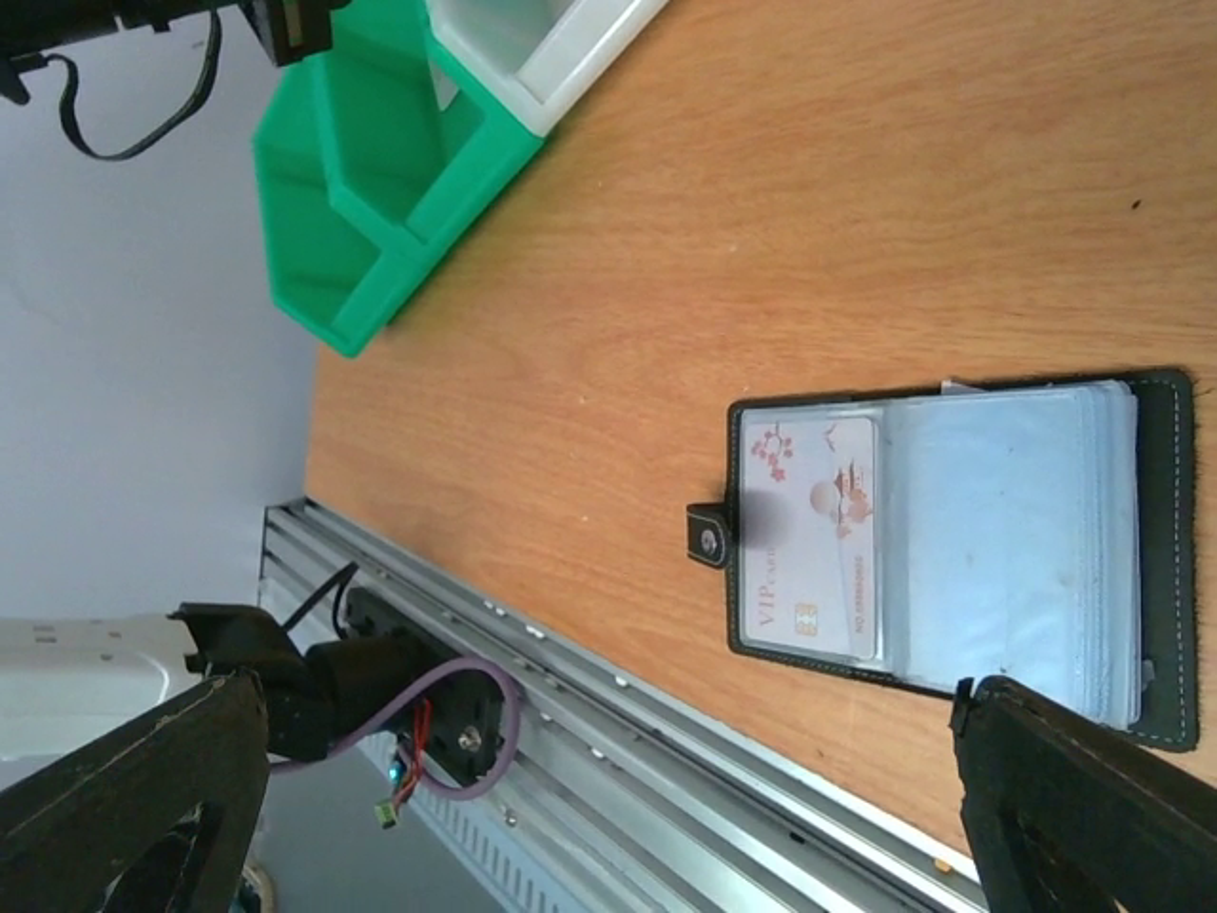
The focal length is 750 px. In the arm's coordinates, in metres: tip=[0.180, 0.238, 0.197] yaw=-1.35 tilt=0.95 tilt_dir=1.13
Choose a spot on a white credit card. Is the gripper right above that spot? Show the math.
White credit card: at (805, 461)
Going straight down, the gripper lands at: (1066, 599)
Offset right in the picture ~ -0.088 m
Offset up in the picture ~ 0.043 m
Picture right, in the arm's axes = (cos(yaw), sin(yaw)) = (cos(-1.35), sin(-1.35)) = (0.219, -0.976)
Picture up, in the arm's axes = (-sin(yaw), cos(yaw)) = (0.976, 0.219)
Move = offset right * picture right + offset up * picture up = -0.088 * (0.219, -0.976) + 0.043 * (0.976, 0.219) = (0.023, 0.095) m
Goal = tip + move = (0.180, 0.238) + (0.023, 0.095) = (0.203, 0.333) m
Distance to move = sqrt(0.023**2 + 0.095**2) = 0.098 m
Lined up (within 0.02 m)? 0.098 >= 0.02, so no
